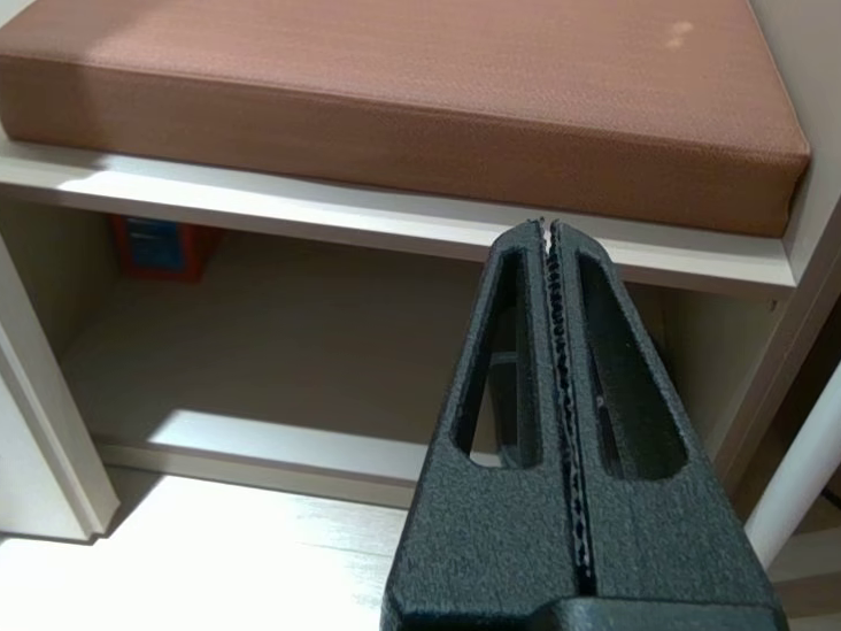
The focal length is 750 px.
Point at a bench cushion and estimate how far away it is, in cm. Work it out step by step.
Location: (324, 45)
Opposite edges: (29, 6), (790, 104)
Apparent size = sqrt((790 - 29)^2 + (104 - 6)^2) = 767 px
Actual size ≈ 66.4 cm
Distance = focal length * actual size / apparent size = 750 * 66.4 / 767 = 64.9 cm
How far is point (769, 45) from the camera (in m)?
0.736
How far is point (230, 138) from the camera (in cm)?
62.8
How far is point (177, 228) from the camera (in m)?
0.974
